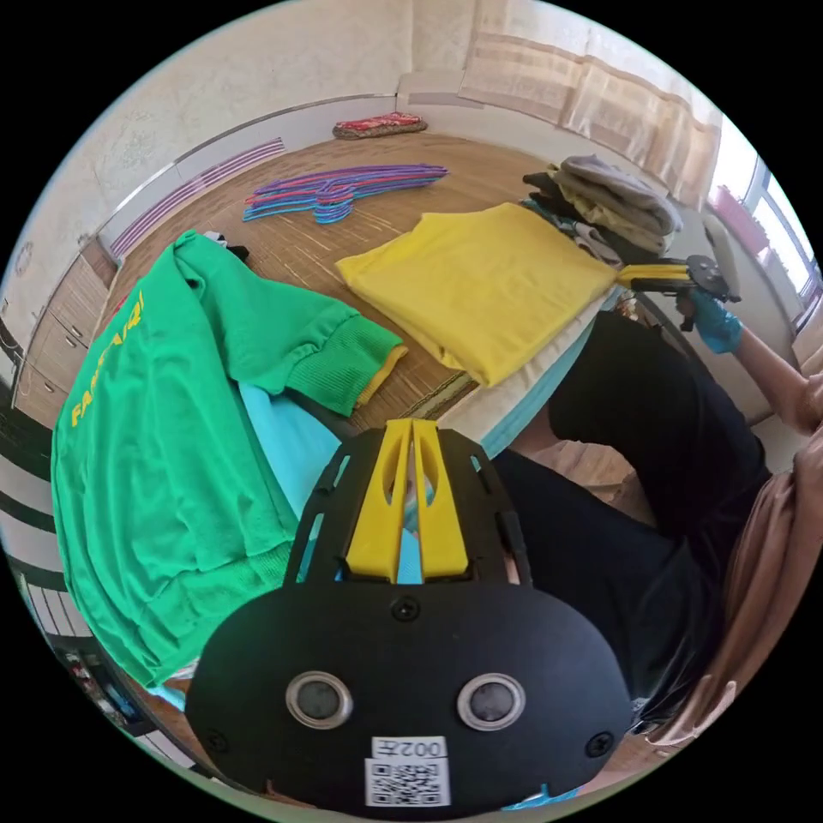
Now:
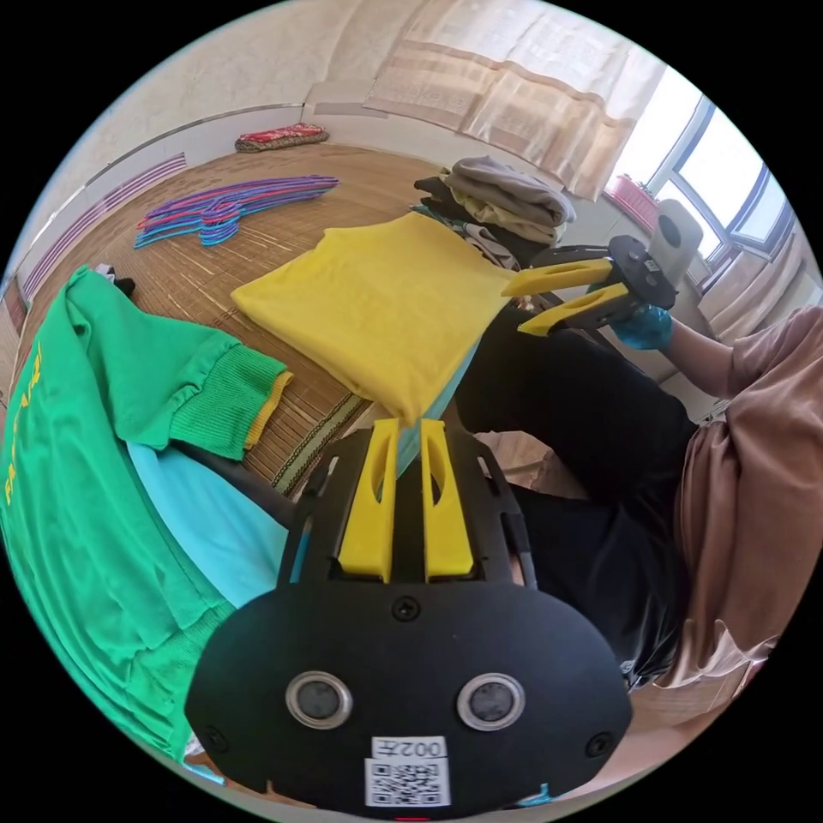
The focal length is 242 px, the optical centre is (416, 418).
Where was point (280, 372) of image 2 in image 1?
[396, 345]
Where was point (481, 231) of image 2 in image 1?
[591, 231]
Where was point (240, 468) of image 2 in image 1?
[344, 423]
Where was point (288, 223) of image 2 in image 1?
[400, 208]
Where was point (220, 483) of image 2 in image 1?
[327, 432]
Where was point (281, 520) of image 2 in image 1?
hidden
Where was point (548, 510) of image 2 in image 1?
[619, 526]
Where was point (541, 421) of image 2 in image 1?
[630, 438]
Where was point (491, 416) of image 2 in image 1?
[582, 424]
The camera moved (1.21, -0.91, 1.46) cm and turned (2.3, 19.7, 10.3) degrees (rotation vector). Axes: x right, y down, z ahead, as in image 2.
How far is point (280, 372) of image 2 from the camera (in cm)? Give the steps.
Same point in image 1: (396, 345)
Lens distortion: too large to triangulate
Depth ≈ 17.3 cm
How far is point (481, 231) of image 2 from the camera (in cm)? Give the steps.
Same point in image 1: (591, 231)
Lens distortion: too large to triangulate
Depth ≈ 37.6 cm
